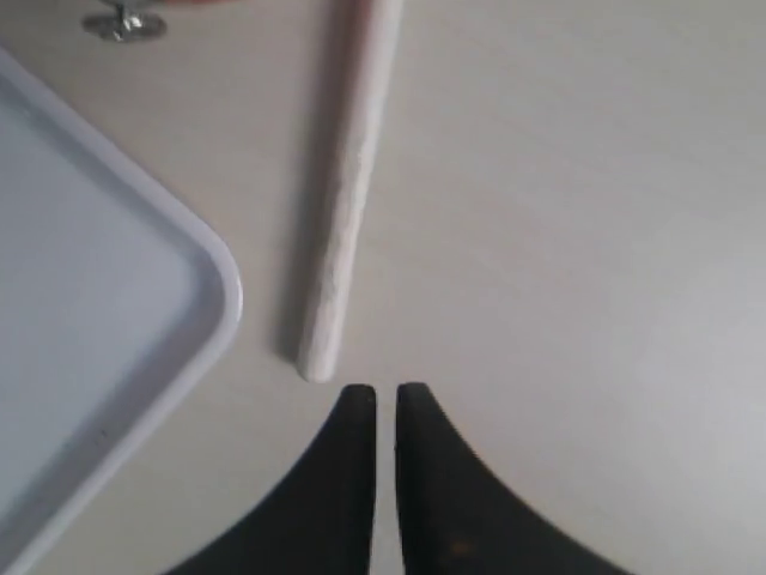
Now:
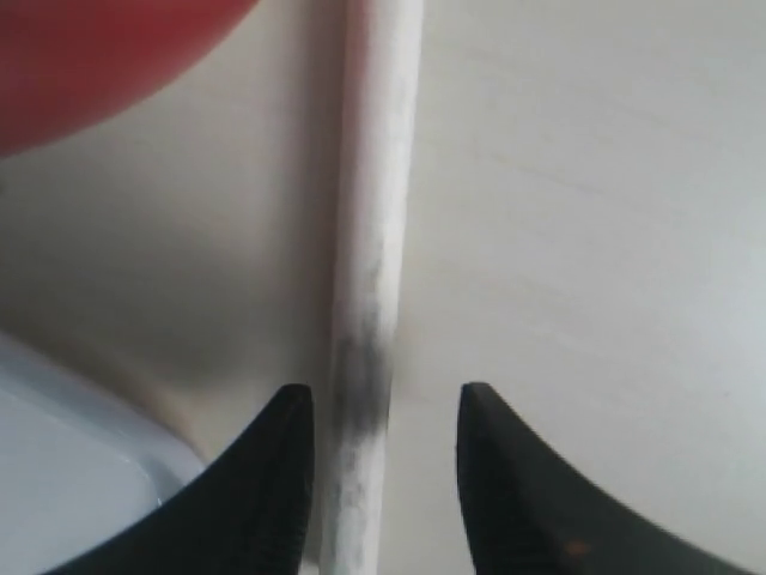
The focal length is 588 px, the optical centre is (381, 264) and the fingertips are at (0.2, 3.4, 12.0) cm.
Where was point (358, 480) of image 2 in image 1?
[333, 283]
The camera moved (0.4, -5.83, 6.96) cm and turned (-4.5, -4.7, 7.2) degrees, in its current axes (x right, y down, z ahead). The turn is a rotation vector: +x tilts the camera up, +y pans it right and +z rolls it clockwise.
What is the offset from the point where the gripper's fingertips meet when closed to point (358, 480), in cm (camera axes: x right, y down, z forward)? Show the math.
Same point in image 1: (333, 283)
Lens distortion: small
With the camera's turn undone = (333, 283) rotated by (4.5, 4.7, -7.2) degrees = (381, 240)
Disparity in y = 240 - 480 = -240 px
Pixels from centre = 240 - 264 = -24 px
Depth = (focal length * move down - pixels from centre * move ahead) / disparity = (588 * (-5.83) - (-24) * 6.96) / (-240) = (-3428.04 - (-167.04)) / (-240) = -3261 / (-240) = 13.6 cm
Right of the camera = (x - centre x) * depth / focal length = (358 - 381) * 13.6 / 588 = -0.5 cm
Down from the camera = (y - centre y) * depth / focal length = (480 - 264) * 13.6 / 588 = 5.0 cm
From the fingertips = (right, down, depth) - fingertips = (-0.5, 5.0, 13.6) - (0.2, 3.4, 12.0) = (-0.7, 1.6, 1.6) cm
Between the fingers? no
